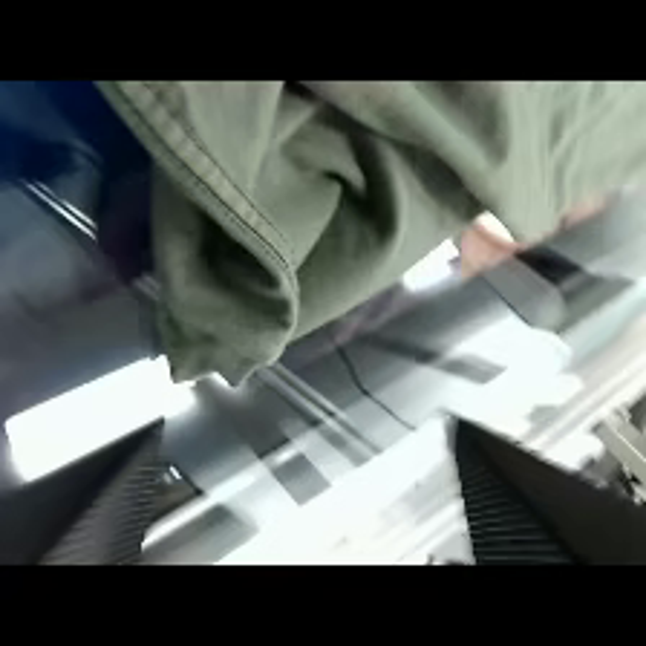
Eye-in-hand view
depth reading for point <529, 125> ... 29.2 cm.
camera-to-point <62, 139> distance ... 19.1 cm.
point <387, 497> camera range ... 41.0 cm.
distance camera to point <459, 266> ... 35.0 cm.
